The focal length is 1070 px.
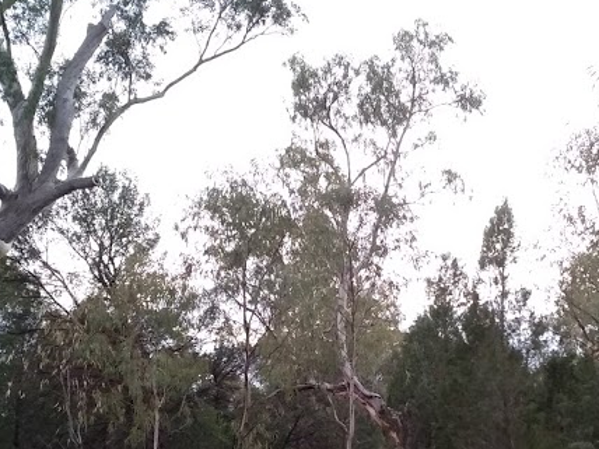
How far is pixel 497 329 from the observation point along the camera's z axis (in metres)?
25.8

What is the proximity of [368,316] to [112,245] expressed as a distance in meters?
6.69

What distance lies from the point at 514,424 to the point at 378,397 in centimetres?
607

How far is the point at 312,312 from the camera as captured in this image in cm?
2177

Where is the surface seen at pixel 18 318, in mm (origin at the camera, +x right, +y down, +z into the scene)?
(-7904, 2693, 30966)

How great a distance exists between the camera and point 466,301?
30246 millimetres

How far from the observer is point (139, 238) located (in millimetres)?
26177

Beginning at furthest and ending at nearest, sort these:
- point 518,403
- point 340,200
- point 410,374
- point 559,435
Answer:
point 410,374 > point 340,200 > point 518,403 > point 559,435

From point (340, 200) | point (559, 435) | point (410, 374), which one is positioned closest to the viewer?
point (559, 435)

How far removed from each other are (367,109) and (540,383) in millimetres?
7743

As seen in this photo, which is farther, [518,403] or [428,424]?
[428,424]

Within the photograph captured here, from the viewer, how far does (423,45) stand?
84.6 ft

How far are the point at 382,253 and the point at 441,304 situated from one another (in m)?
4.92

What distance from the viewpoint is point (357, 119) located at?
2530 centimetres

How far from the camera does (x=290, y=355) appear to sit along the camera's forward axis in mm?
22194

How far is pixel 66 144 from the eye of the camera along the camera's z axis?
18254 mm

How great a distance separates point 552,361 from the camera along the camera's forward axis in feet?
72.3

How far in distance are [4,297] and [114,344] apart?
402 inches

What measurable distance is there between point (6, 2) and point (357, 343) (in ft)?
41.9

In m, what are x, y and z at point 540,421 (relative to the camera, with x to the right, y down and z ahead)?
(4.33, 3.53, 18.80)

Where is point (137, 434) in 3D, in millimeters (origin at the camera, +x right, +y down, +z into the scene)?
(-3169, 4129, 21088)

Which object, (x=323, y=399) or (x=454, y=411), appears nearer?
(x=454, y=411)
